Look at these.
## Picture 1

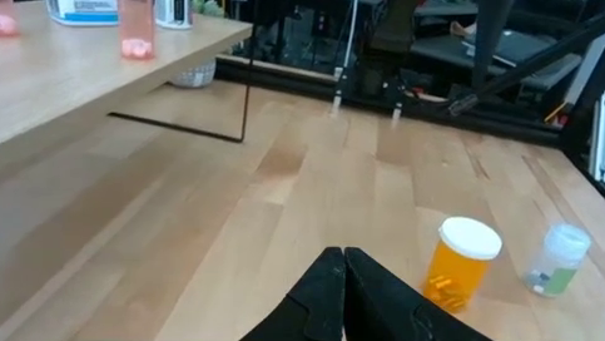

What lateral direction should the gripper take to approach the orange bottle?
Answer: right
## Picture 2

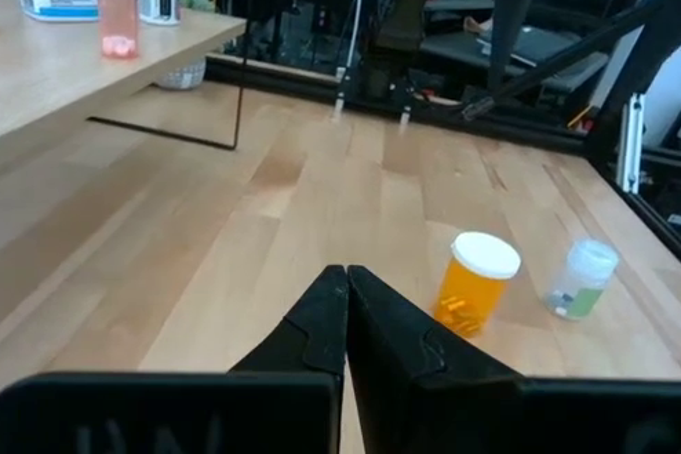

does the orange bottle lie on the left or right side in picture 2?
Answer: right
